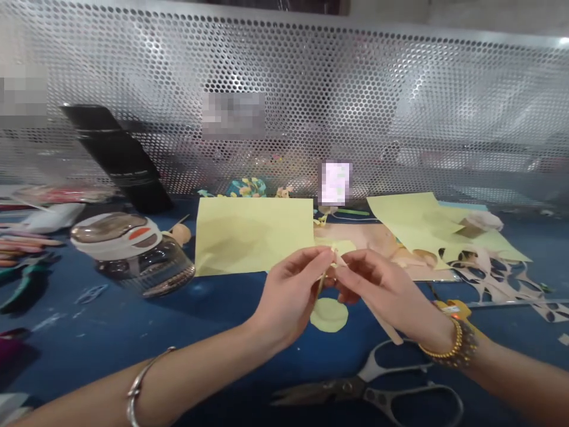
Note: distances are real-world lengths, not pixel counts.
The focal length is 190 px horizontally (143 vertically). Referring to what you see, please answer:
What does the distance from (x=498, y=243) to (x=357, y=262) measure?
44.1cm

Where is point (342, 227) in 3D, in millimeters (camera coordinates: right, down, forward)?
(152, 50, 468)

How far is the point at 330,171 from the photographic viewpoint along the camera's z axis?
488mm

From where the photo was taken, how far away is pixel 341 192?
0.487 metres

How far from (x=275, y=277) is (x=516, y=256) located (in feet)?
1.749

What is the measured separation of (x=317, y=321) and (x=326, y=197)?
368 millimetres

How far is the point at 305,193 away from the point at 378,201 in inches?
8.53

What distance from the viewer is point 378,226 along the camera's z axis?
0.475m

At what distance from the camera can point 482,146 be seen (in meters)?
0.388

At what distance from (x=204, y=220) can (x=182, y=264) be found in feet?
0.348

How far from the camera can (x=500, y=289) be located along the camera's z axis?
0.273m

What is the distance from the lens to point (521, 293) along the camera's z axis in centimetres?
26.2

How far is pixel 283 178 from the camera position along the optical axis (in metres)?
0.545

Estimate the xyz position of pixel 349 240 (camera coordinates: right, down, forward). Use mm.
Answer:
(154, 85, 419)

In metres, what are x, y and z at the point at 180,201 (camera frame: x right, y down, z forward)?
(-0.308, -0.048, 0.648)

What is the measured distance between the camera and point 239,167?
1.904ft

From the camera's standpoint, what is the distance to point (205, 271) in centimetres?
37.9
